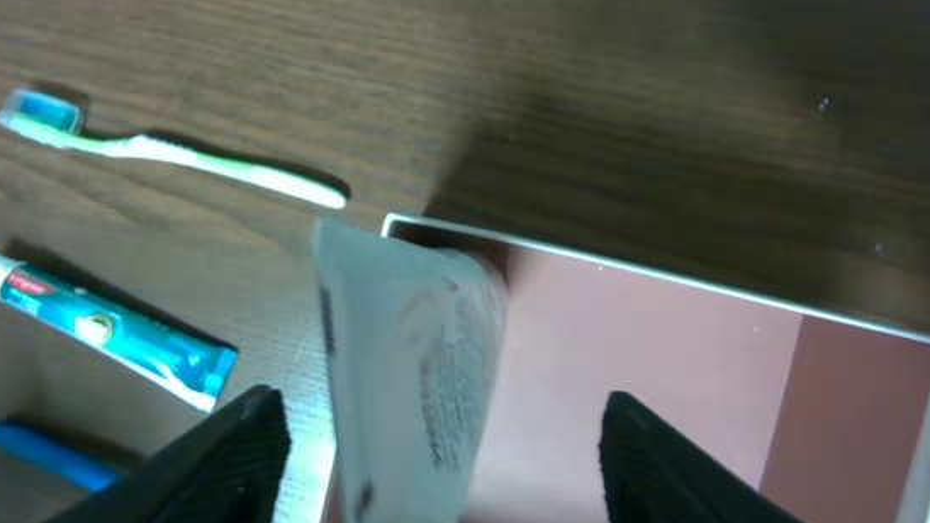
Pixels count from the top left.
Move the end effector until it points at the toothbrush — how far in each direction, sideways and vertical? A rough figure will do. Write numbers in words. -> Left by twenty-one centimetres / up by one centimetre.
